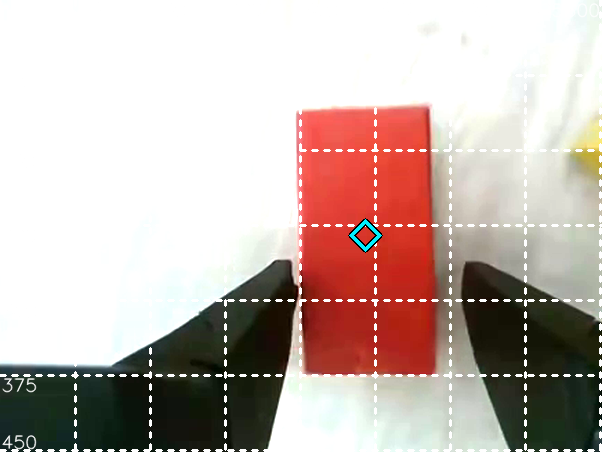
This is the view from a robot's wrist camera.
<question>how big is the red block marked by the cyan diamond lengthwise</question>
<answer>2.3 inches</answer>
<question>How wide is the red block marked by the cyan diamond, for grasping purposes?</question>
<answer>1.1 inches</answer>
